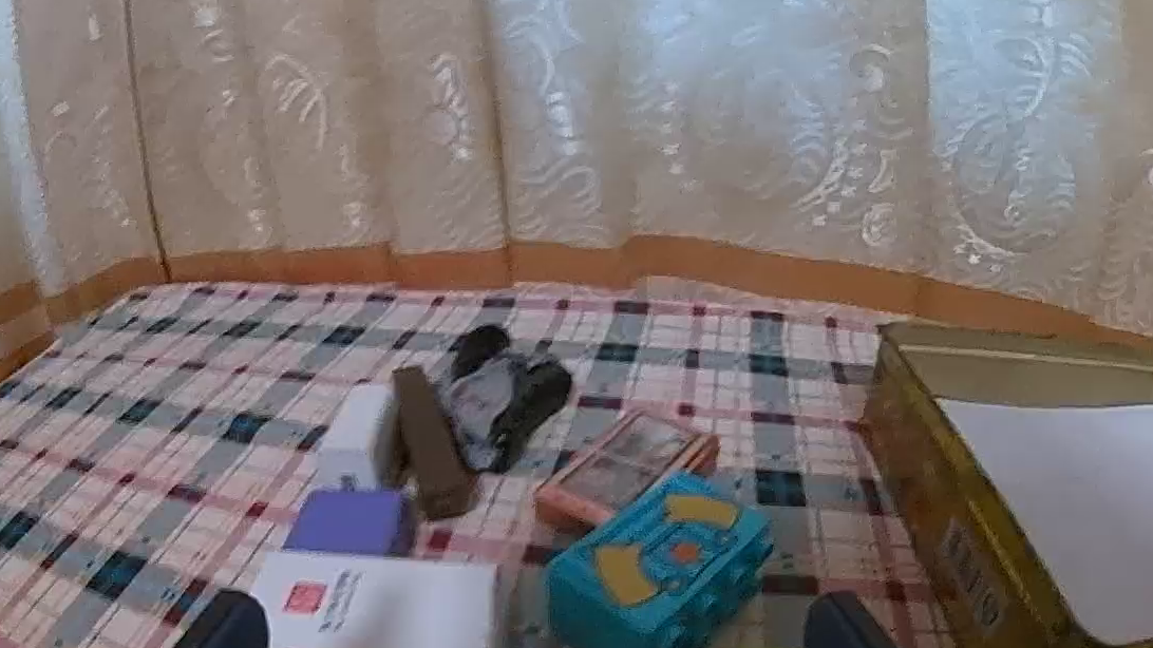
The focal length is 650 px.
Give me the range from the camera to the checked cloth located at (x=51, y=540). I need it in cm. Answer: Seen from the camera, the checked cloth located at (x=51, y=540) lies at a depth of 23cm.
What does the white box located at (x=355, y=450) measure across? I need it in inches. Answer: The real width of the white box located at (x=355, y=450) is roughly 1in.
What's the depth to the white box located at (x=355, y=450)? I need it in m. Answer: The distance from the camera to the white box located at (x=355, y=450) is 0.23m.
